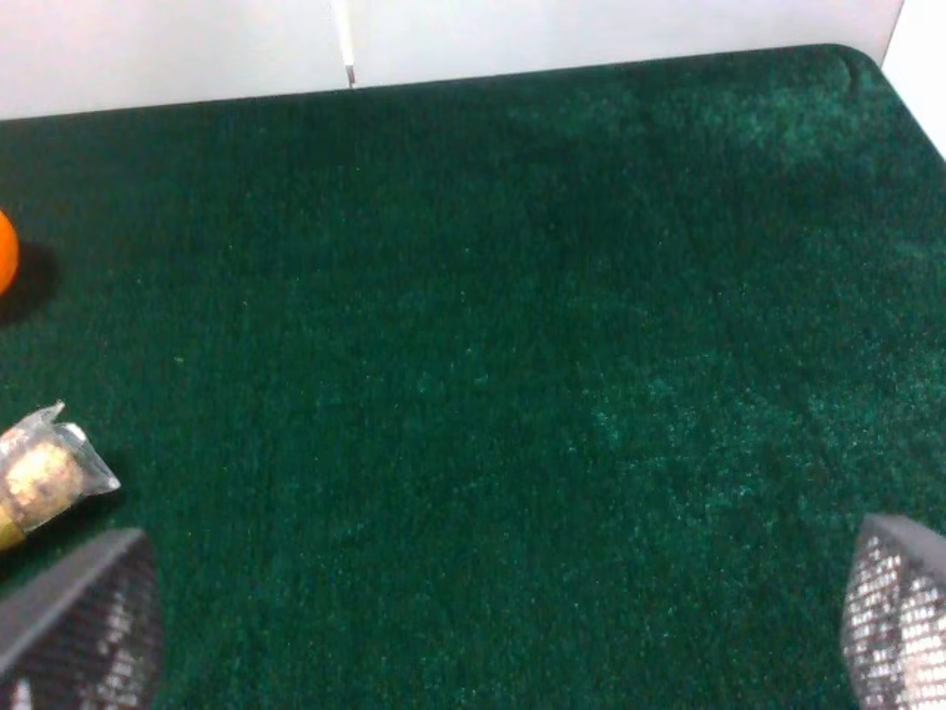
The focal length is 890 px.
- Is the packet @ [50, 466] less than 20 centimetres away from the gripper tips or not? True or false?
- false
